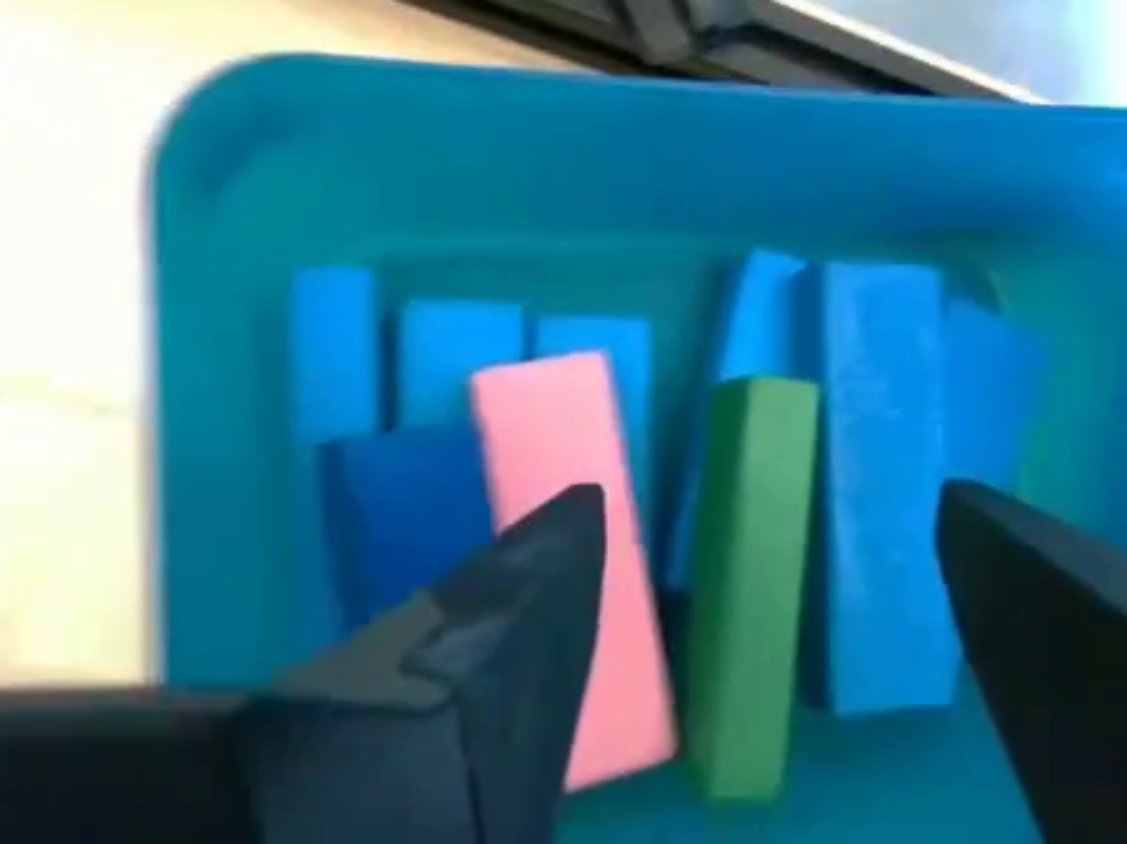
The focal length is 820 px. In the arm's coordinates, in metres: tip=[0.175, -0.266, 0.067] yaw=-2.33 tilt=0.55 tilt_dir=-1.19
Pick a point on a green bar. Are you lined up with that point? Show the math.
Green bar: pixel (753, 580)
Spot straight below the gripper: (668, 522)
Offset right in the picture ≈ 0.011 m
Offset up in the picture ≈ -0.010 m
Picture right, in the arm's axes = (cos(yaw), sin(yaw)) = (cos(-2.33), sin(-2.33)) = (-0.688, -0.725)
Picture up, in the arm's axes = (-sin(yaw), cos(yaw)) = (0.725, -0.688)
Move = offset right × picture right + offset up × picture up = 0.011 × (-0.688, -0.725) + (-0.010) × (0.725, -0.688) = (-0.015, -0.001) m
Target = tip + move = (0.175, -0.266) + (-0.015, -0.001) = (0.160, -0.267) m
Distance to move = √((-0.015)² + (-0.001)²) = 0.015 m
Lined up (within 0.02 m)? 0.015 < 0.02, so yes
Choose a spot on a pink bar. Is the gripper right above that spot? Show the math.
Pink bar: pixel (551, 435)
Spot straight below the gripper: (668, 522)
Offset right in the picture ≈ -0.026 m
Offset up in the picture ≈ 0.016 m
Picture right, in the arm's axes = (cos(yaw), sin(yaw)) = (cos(-2.33), sin(-2.33)) = (-0.688, -0.725)
Picture up, in the arm's axes = (-sin(yaw), cos(yaw)) = (0.725, -0.688)
Move = offset right × picture right + offset up × picture up = -0.026 × (-0.688, -0.725) + 0.016 × (0.725, -0.688) = (0.029, 0.008) m
Target = tip + move = (0.175, -0.266) + (0.029, 0.008) = (0.204, -0.258) m
Distance to move = √(0.029² + 0.008²) = 0.030 m
Lined up (within 0.02 m)? 0.030 ≥ 0.02, so no
